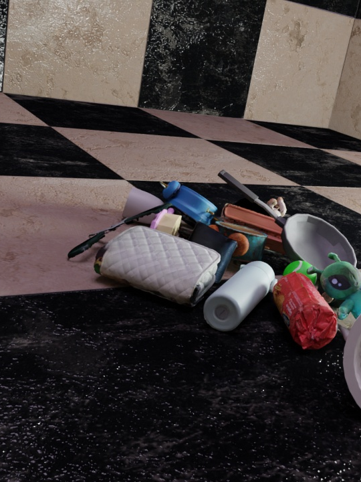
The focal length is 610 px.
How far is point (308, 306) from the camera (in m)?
0.98
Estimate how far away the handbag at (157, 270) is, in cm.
108.2
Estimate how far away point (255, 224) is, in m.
1.34
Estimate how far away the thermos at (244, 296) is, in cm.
105.5
